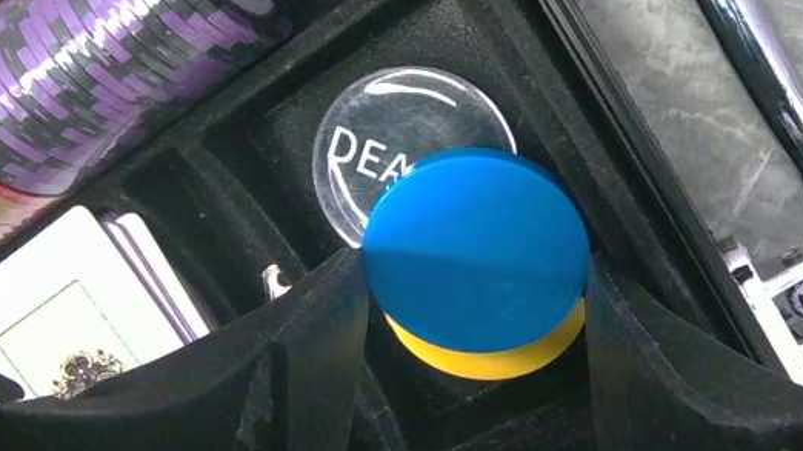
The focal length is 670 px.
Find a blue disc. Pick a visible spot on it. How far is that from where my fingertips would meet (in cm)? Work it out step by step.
Where the fingertips would meet: pixel (475, 265), depth ≈ 14.9 cm
Blue disc: pixel (473, 239), depth ≈ 14.2 cm
Forward = object depth - fingertip depth = 14.2 - 14.9 = -0.7 cm
Right of the fingertips ≈ 0.0 cm
Down from the fingertips ≈ -0.6 cm
Straight-line distance = √(forward² + right² + down²) = √((-0.7)² + 0.0² + (-0.6)²) = 0.9 cm
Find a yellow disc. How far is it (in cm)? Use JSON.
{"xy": [496, 365], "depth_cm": 16.2}
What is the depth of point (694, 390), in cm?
7.3
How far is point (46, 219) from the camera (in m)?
0.165
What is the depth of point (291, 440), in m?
0.094
